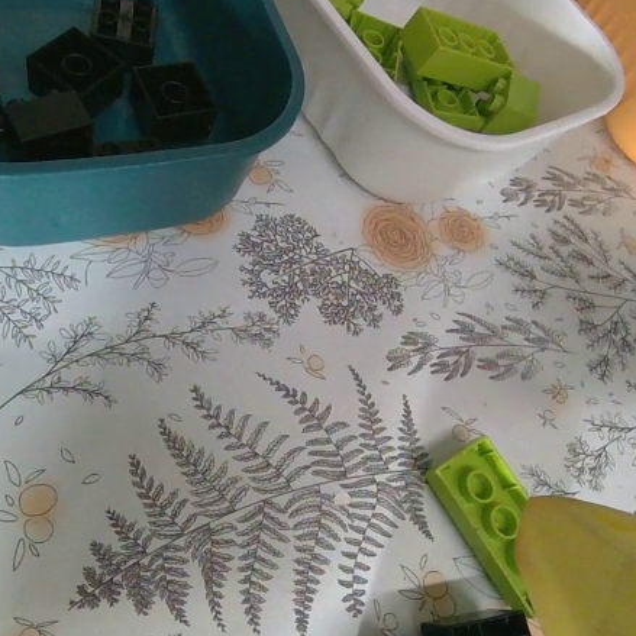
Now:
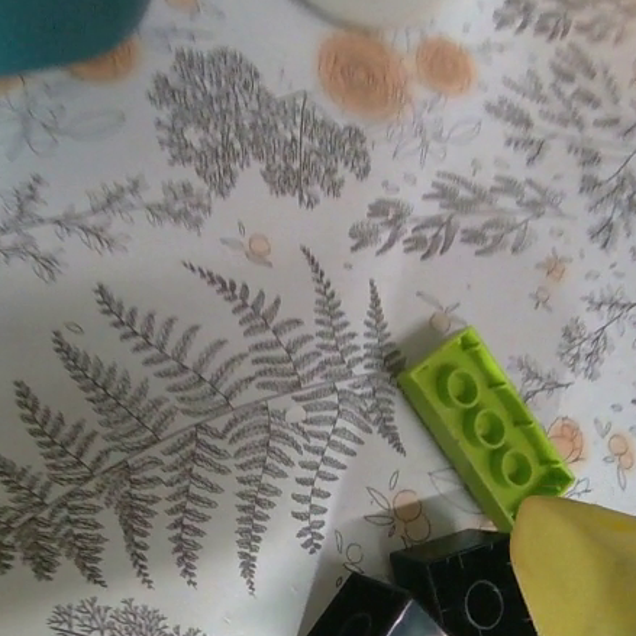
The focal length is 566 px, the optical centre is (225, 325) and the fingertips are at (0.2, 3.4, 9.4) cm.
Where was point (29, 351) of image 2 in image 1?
[141, 432]
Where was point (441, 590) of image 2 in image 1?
out of view
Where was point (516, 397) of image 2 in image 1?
[526, 497]
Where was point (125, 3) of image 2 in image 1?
[227, 187]
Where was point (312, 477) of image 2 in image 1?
[355, 552]
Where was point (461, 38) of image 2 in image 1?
[475, 210]
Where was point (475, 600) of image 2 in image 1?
out of view
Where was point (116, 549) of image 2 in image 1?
[198, 595]
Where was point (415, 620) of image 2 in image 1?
out of view
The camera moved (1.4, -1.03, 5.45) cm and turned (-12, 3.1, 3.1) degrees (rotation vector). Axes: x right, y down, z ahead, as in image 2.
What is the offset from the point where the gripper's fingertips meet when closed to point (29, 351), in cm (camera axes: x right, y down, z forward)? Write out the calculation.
Same point in image 1: (141, 432)
Lens distortion: small
Without the rotation = (141, 432) rotated by (12, -3.1, -3.1) degrees = (114, 318)
Shift in x = 114 − 29 = 85 px
Pixels from centre = 114 − 225 = -111 px
Depth = (focal length × move right − pixels from centre × move ahead) / shift = (566 × 1.4 − (-111) × 5.45) / 85 = (792.4 − (-604.95)) / 85 = 1397.35 / 85 = 16.4 cm
Right of the camera = (x − centre x) × depth / focal length = (29 − 225) × 16.4 / 566 = -5.7 cm
Down from the camera = (y − centre y) × depth / focal length = (351 − 325) × 16.4 / 566 = 0.8 cm
From the fingertips = (right, down, depth) − fingertips = (-5.7, 0.8, 16.4) − (0.2, 3.4, 9.4) = (-5.9, -2.6, 7.0) cm
Would closing now pinch that exact spot? no
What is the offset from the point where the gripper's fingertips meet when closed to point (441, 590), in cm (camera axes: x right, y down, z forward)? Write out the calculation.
Same point in image 1: out of view, so can't triangulate
Depth ≈ 15.8 cm
Right of the camera = (x − centre x) × depth / focal length = (441 − 225) × 15.8 / 566 = 6.0 cm
Down from the camera = (y − centre y) × depth / focal length = (590 − 325) × 15.8 / 566 = 7.4 cm
From the fingertips = (right, down, depth) − fingertips = (6.0, 7.4, 15.8) − (0.2, 3.4, 9.4) = (5.8, 4.0, 6.4) cm
Would closing now pinch that exact spot? no
